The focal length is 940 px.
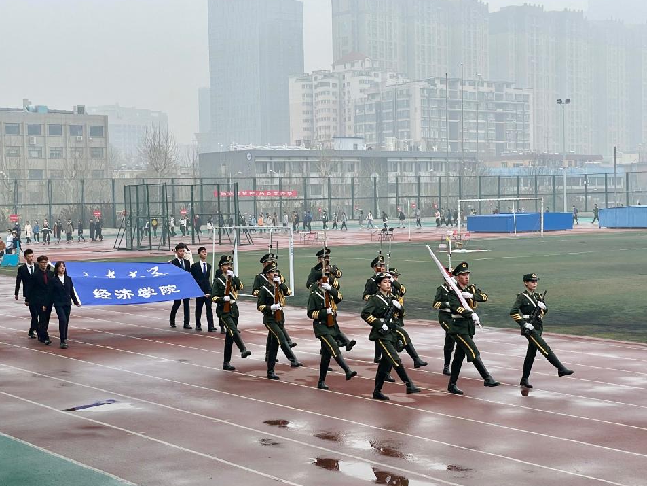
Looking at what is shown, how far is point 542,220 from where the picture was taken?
67849mm

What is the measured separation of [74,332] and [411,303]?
994cm

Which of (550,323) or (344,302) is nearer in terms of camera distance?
(550,323)

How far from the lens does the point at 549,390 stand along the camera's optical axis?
1543cm

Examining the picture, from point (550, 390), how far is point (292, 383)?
14.4ft

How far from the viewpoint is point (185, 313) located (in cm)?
2406

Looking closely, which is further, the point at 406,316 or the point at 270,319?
the point at 406,316

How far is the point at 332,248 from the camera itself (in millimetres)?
56346

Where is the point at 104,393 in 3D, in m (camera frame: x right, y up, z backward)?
(-3.68, -2.52, -15.79)

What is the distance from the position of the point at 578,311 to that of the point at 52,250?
4047 centimetres

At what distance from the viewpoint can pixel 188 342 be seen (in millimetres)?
21342

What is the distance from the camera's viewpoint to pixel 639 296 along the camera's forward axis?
2815 centimetres

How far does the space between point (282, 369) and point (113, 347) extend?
193 inches

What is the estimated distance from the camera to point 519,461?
11.2 metres

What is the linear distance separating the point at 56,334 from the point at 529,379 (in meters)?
12.2

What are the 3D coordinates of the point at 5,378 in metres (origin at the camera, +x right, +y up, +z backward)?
(-5.85, -2.49, -17.32)

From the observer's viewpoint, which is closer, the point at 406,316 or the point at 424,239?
the point at 406,316

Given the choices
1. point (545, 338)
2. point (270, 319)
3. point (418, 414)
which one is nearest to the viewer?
point (418, 414)

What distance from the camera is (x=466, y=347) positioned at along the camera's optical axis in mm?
15041

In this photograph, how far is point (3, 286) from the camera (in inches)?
1410

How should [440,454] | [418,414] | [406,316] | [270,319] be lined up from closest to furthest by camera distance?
[440,454] → [418,414] → [270,319] → [406,316]

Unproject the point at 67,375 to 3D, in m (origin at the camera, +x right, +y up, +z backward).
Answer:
(-4.76, -2.46, -17.49)

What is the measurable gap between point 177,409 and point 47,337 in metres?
8.09
